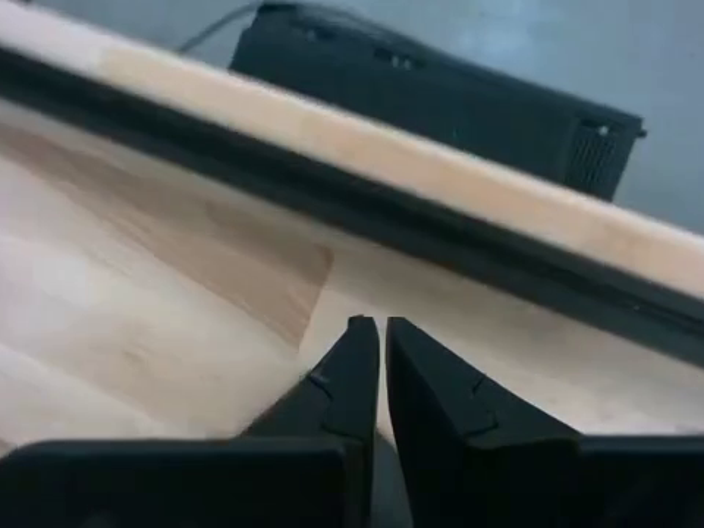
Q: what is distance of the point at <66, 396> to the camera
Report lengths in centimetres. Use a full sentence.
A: The camera sees the point at <66, 396> at a depth of 19.6cm.
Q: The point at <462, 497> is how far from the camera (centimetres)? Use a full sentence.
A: The point at <462, 497> is at a depth of 6.2cm.
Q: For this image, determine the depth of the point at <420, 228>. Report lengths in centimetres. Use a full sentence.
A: The distance between the lens and the point at <420, 228> is 17.8cm.
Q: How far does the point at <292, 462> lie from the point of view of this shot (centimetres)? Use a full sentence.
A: The point at <292, 462> is at a depth of 3.4cm.
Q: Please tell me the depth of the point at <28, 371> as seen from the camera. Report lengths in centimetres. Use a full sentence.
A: Along the camera's viewing axis, the point at <28, 371> is 19.9cm out.
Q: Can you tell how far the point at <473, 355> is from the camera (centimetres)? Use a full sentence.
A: The distance from the camera to the point at <473, 355> is 17.6cm.
